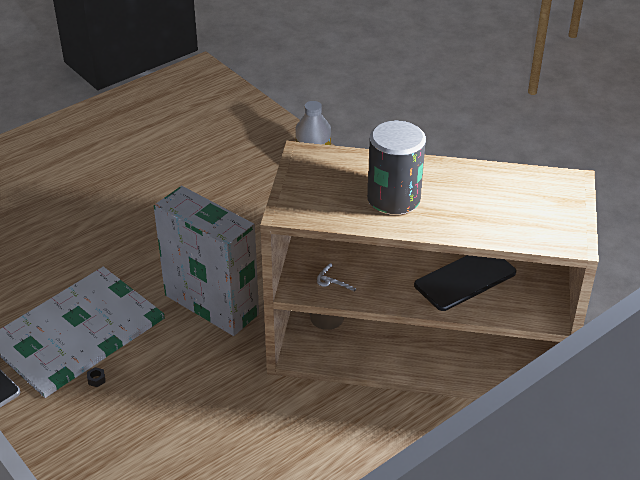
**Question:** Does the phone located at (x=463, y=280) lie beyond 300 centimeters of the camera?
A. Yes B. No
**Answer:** B

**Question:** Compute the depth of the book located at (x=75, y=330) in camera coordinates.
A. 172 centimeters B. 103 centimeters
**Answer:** A

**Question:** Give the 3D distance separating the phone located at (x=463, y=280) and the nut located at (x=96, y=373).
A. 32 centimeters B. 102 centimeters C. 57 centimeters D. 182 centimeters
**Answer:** C

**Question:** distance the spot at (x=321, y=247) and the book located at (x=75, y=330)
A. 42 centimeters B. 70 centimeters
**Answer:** A

